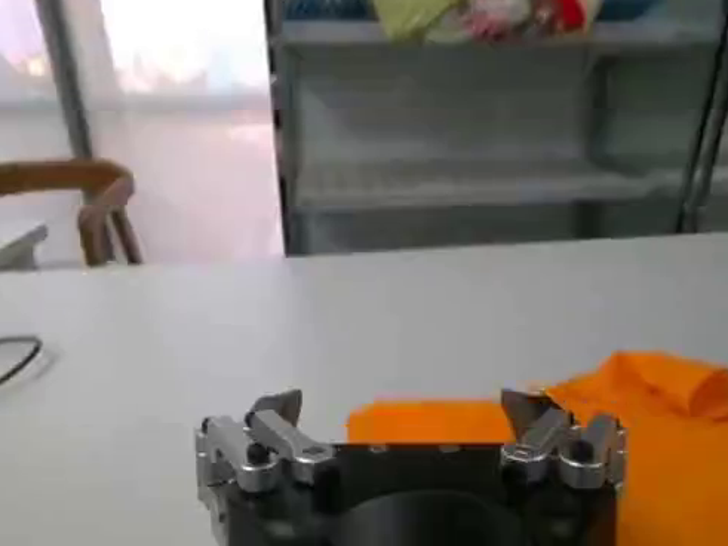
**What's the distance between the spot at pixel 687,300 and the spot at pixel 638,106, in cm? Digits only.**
113.2

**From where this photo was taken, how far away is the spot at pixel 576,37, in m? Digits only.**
1.055

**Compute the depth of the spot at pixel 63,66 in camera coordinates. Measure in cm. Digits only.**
151.4

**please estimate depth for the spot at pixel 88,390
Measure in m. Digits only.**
0.363

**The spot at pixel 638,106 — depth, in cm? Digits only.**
137.4

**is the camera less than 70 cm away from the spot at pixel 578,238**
No

